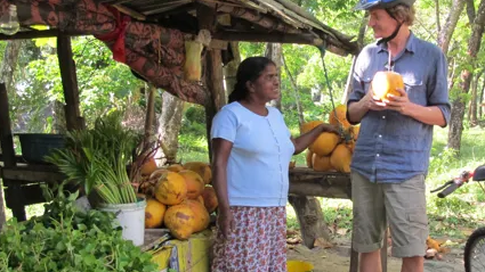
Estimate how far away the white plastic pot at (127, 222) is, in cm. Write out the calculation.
Endpoints: (138, 200), (138, 246)
Actual size ≈ 25.6 cm
Size in the image = 246 − 200 = 46 px
Focal length ≈ 590 px
Depth = focal length × actual size / size in the image = 590 × 25.6 / 46 = 328.3 cm
